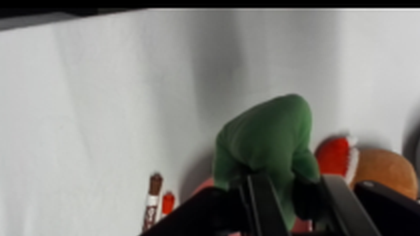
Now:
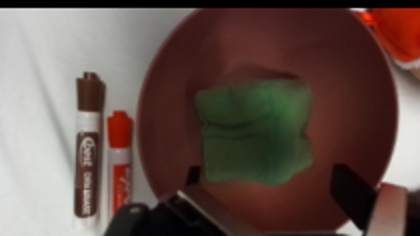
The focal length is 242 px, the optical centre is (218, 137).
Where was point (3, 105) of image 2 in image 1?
[110, 184]
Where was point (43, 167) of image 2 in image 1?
[125, 215]
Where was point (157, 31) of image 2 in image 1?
[193, 155]
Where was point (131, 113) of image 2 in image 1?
[173, 194]
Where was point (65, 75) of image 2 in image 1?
[142, 172]
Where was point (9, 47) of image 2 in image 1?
[117, 157]
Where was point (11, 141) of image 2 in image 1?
[111, 201]
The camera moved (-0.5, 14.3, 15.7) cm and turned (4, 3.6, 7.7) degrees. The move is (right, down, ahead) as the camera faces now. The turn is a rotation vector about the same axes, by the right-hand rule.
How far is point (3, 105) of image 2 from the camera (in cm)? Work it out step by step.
Match in image 1: (110, 184)
Lens distortion: small
Without the rotation = (110, 184) rotated by (-4, -3.6, -7.7) degrees = (98, 219)
Disparity in y = 219 − 105 = 114 px
Pixels from centre = 219 − 137 = 82 px
Depth = (focal length × move down − pixels from centre × move ahead) ÷ disparity = (242 × 14.3 − 82 × 15.7) ÷ 114 = (3460.6 − 1287.4) ÷ 114 = 2173.2 ÷ 114 = 19.1 cm
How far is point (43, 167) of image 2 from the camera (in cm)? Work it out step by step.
Match in image 1: (125, 215)
Lens distortion: small
Without the rotation = (125, 215) rotated by (-4, -3.6, -7.7) degrees = (117, 250)
Disparity in y = 250 − 167 = 83 px
Pixels from centre = 250 − 137 = 113 px
Depth = (focal length × move down − pixels from centre × move ahead) ÷ disparity = (242 × 14.3 − 113 × 15.7) ÷ 83 = (3460.6 − 1774.1) ÷ 83 = 1686.5 ÷ 83 = 20.3 cm
